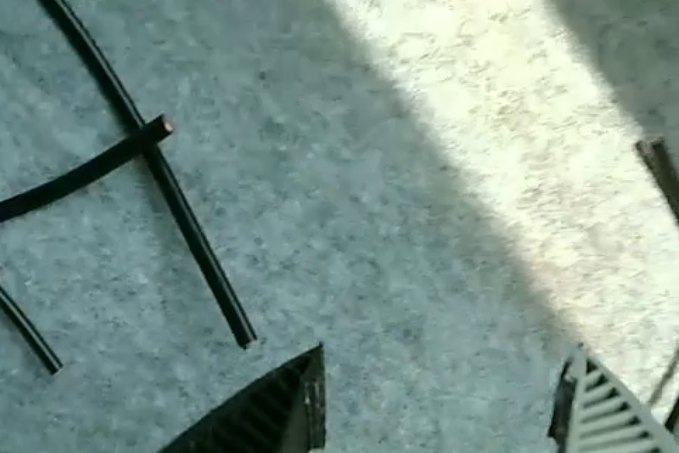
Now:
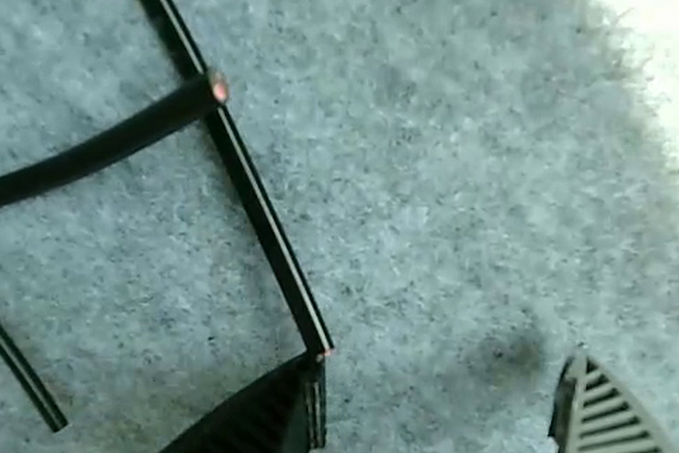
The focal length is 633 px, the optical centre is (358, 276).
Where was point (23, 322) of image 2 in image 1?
[24, 303]
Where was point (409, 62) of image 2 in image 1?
[277, 113]
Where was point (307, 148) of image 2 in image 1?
[219, 167]
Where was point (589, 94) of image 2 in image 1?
[382, 127]
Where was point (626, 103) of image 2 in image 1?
[403, 131]
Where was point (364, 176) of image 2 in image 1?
[256, 183]
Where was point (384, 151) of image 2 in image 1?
[267, 167]
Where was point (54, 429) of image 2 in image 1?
[53, 373]
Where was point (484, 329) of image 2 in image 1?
[342, 279]
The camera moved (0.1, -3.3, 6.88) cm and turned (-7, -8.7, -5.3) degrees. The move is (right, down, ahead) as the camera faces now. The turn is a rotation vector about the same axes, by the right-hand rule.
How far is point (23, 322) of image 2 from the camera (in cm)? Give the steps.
Same point in image 1: (24, 303)
Lens distortion: small
Corrected for the turn = (24, 303) rotated by (7, 8.7, 5.3) degrees = (140, 201)
Disparity in y = 201 − 322 = -121 px
Pixels from centre = 201 − 276 = -75 px
Depth = (focal length × move down − pixels from centre × move ahead) / disparity = (633 × (-3.3) − (-75) × 6.88) / (-121) = (-2088.9 − (-516)) / (-121) = -1572.9 / (-121) = 13.0 cm
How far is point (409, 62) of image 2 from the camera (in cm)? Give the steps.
Same point in image 1: (277, 113)
Lens distortion: small
Corrected for the turn = (277, 113) rotated by (7, 8.7, 5.3) degrees = (392, 26)
Disparity in y = 26 − 62 = -36 px
Pixels from centre = 26 − 276 = -250 px
Depth = (focal length × move down − pixels from centre × move ahead) / disparity = (633 × (-3.3) − (-250) × 6.88) / (-36) = (-2088.9 − (-1720)) / (-36) = -368.9 / (-36) = 10.2 cm
